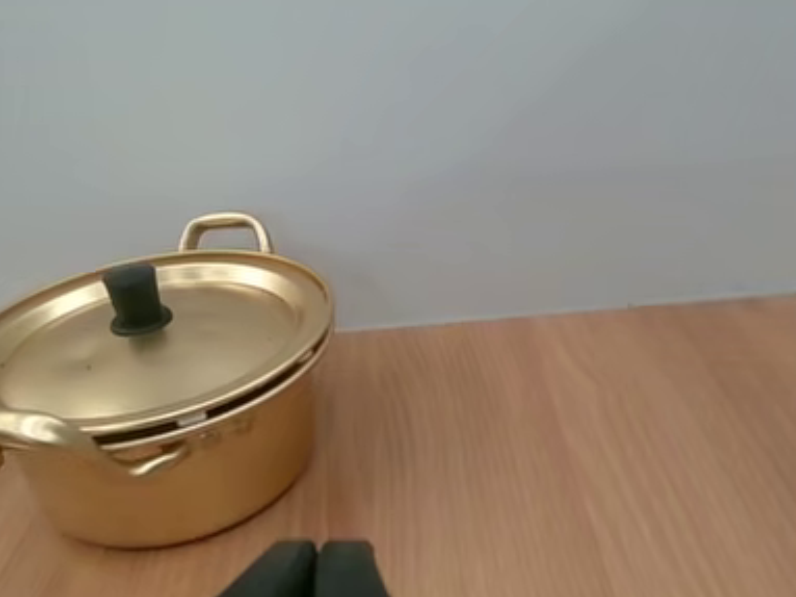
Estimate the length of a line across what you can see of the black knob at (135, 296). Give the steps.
True span ≈ 3.1 cm
Opposite edges: (129, 264), (143, 333)
Apparent span = √((143 - 129)² + (333 - 264)²) = 70 px
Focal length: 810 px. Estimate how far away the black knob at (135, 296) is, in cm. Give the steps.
Distance from the camera = focal length · true span / apparent span = 810 · 3.1 / 70 = 35.9 cm
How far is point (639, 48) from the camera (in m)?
0.426
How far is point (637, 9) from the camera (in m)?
0.416
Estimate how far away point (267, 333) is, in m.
0.351
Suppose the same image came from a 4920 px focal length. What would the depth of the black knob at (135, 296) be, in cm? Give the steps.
Distance from the camera = focal length · true span / apparent span = 4920 · 3.1 / 70 = 217.9 cm
